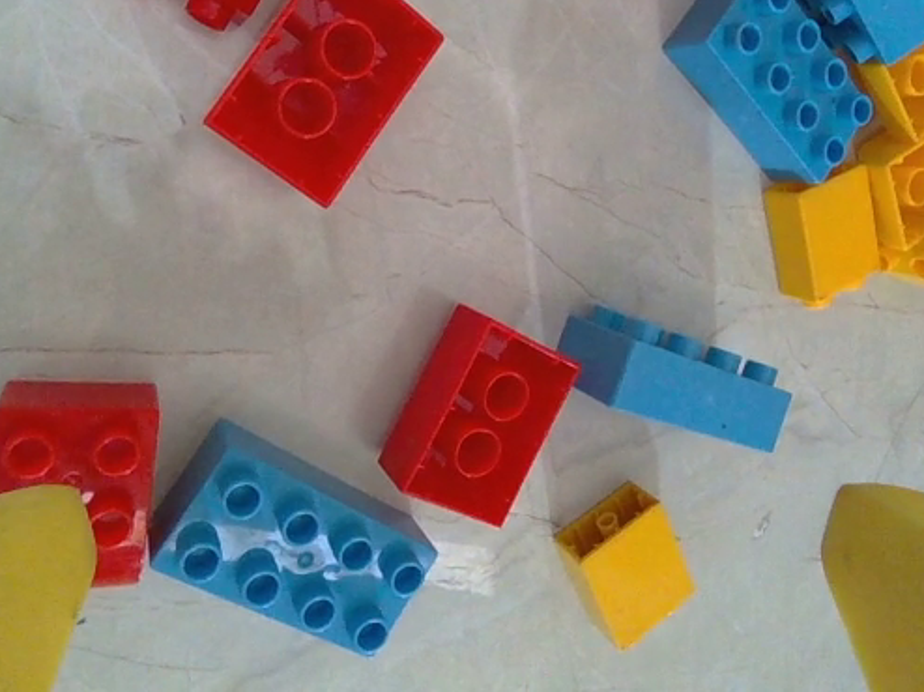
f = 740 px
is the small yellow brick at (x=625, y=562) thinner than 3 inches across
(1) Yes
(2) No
1
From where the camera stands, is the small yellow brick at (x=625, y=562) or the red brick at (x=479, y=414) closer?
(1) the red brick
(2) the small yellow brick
1
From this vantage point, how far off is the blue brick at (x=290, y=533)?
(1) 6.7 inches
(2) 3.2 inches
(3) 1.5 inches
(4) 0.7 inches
1
